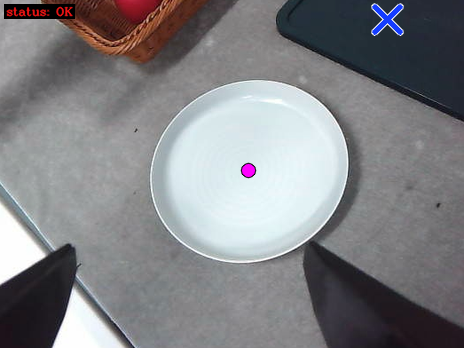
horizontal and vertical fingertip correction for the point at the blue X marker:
19.8 centimeters right, 5.7 centimeters up.
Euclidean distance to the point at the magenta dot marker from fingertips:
26.7 centimeters.
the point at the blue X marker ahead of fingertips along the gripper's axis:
32.2 centimeters.
